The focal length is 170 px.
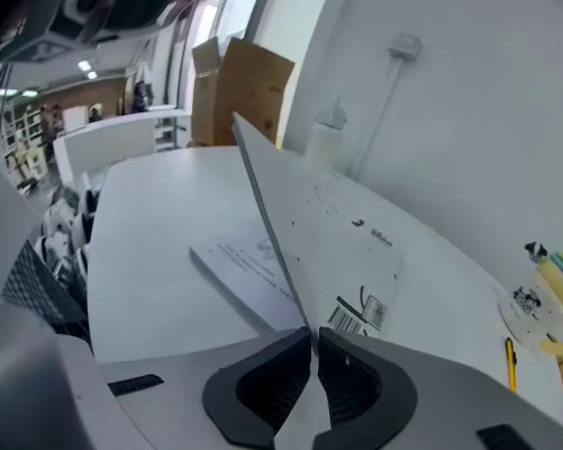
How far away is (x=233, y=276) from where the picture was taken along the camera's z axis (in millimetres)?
154

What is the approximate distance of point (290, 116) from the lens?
67.9 cm

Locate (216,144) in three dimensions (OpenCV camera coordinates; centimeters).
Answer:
(-26.9, -32.7, 66.4)

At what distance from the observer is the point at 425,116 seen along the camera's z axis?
0.36 meters

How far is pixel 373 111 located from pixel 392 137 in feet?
0.37

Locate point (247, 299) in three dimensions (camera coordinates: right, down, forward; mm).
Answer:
(-30, 63, 136)

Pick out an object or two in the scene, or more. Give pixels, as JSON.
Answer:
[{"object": "single leaf", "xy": [271, 214]}]

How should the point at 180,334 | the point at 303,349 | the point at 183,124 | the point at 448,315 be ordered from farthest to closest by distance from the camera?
1. the point at 183,124
2. the point at 448,315
3. the point at 180,334
4. the point at 303,349

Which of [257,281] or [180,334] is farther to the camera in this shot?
[257,281]

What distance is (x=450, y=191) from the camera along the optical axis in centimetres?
36.7

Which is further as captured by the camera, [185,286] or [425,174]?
[425,174]

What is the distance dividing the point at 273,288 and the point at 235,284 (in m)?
0.04

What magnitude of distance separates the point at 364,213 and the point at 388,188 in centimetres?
29.2

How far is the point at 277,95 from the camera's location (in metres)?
0.72

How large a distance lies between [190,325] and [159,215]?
0.17 metres

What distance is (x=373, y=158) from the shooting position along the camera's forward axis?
20.53 inches

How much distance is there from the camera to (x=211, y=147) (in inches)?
20.46

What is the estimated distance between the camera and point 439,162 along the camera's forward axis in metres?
0.37
